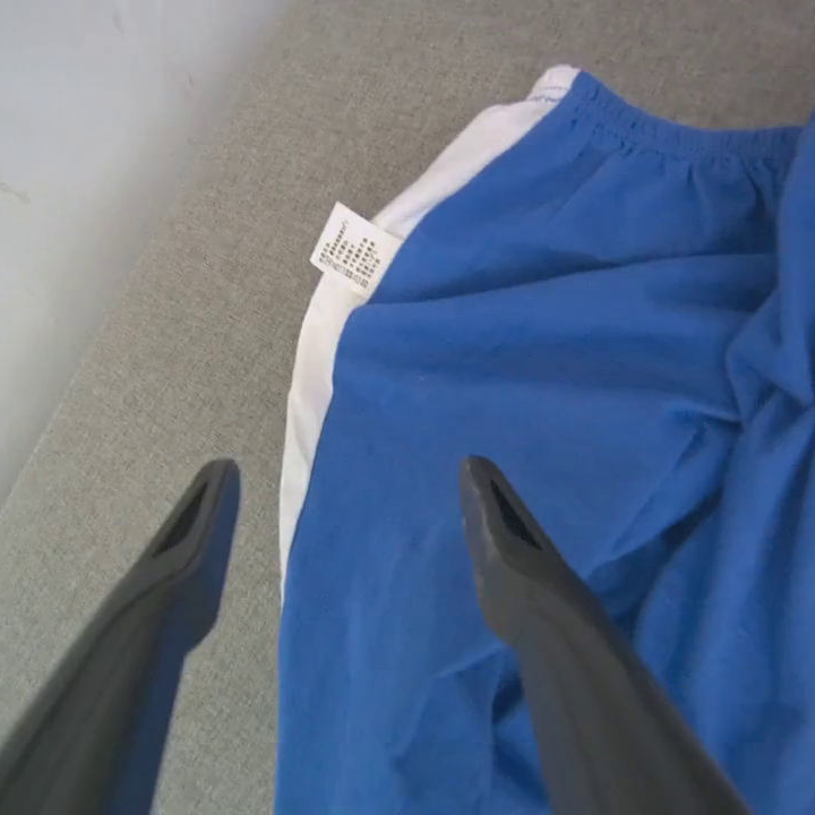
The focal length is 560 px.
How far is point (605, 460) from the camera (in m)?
0.164
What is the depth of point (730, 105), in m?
0.192
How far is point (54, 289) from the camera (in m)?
0.342
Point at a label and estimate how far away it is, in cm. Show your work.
Pixel: (354, 249)
Opposite edges: (339, 274), (369, 223)
Span in the image = √((369 − 339)² + (274 − 223)²) = 59 px
Physical span ≈ 2.3 cm
Distance from the camera = focal length × physical span / span in the image = 560 × 2.3 / 59 = 21.8 cm
